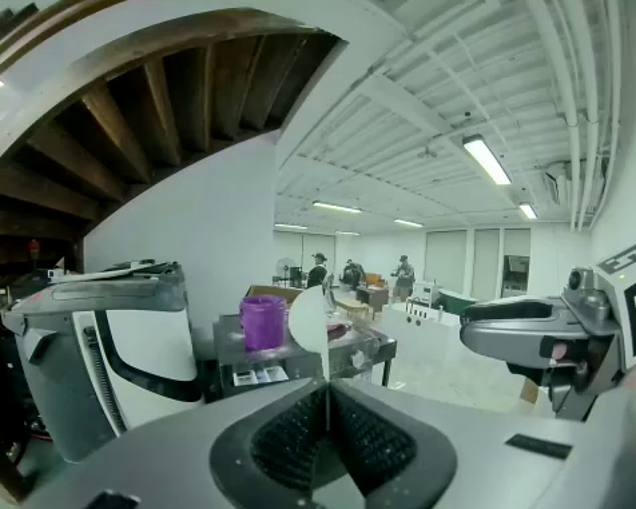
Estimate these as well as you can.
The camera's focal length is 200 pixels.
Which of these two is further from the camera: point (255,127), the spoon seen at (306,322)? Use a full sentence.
Of point (255,127) and the spoon seen at (306,322), the more distant from the viewpoint is point (255,127).

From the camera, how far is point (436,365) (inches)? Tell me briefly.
Along the camera's viewing axis, point (436,365) is 96.6 inches out.

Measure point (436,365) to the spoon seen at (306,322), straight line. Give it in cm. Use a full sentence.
As the crow flies, point (436,365) to the spoon seen at (306,322) is 331.5 centimeters.

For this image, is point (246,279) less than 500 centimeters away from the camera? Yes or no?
yes

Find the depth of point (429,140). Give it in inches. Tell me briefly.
The range from the camera to point (429,140) is 69.3 inches.

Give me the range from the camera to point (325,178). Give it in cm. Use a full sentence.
Relative to the camera, point (325,178) sits at a depth of 352.6 centimeters.

